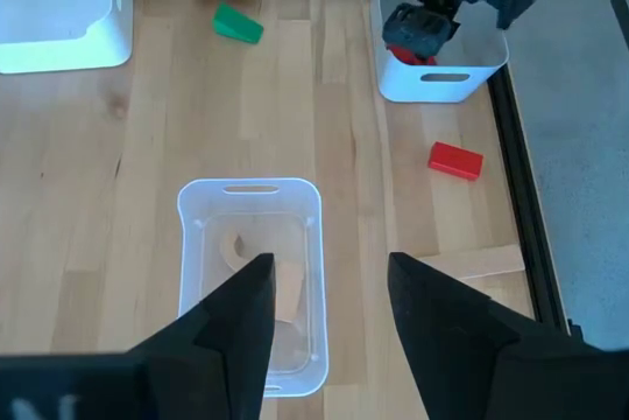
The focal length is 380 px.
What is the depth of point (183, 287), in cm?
39.2
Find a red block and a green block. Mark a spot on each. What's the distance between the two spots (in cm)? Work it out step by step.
Red block: pixel (454, 161), depth ≈ 46.3 cm
Green block: pixel (234, 25), depth ≈ 50.8 cm
Difference in the image plane ≈ 33.6 cm
Depth difference = 50.8 - 46.3 = 4.5 cm
Distance = √(difference in the image plane² + depth difference²) = √(33.6² + 4.5²) = 33.9 cm
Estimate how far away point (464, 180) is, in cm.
46.9
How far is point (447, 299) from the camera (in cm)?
7.5
